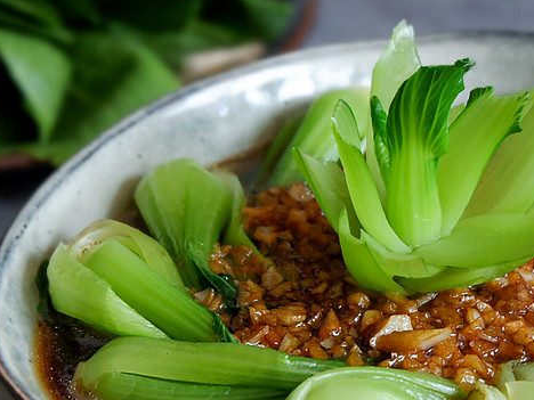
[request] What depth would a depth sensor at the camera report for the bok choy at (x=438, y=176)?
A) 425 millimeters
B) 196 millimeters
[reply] A
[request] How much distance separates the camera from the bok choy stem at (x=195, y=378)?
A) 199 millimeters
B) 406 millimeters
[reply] B
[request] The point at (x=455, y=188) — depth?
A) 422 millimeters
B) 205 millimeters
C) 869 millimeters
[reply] A
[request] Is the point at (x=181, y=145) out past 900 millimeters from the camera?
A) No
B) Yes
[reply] A
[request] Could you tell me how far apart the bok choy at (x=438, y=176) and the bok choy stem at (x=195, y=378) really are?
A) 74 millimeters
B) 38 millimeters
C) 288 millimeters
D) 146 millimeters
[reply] A
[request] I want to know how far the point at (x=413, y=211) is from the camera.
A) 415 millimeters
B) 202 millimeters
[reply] A
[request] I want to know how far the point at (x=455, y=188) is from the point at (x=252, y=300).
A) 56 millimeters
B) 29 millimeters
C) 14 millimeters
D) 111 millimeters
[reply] A
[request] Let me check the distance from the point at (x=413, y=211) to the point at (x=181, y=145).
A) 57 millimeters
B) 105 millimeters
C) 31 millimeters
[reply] B
